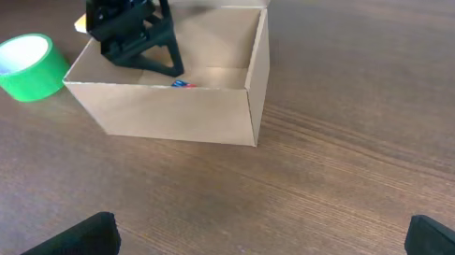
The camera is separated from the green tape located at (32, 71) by 40 centimeters.
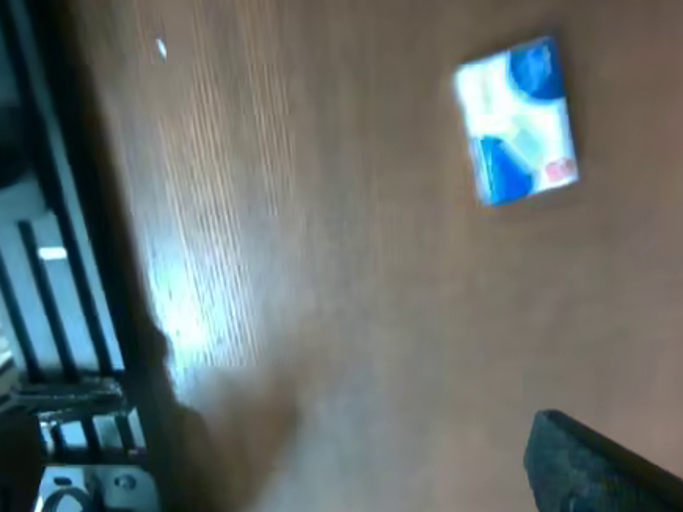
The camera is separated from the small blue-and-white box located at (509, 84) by 18 centimeters.
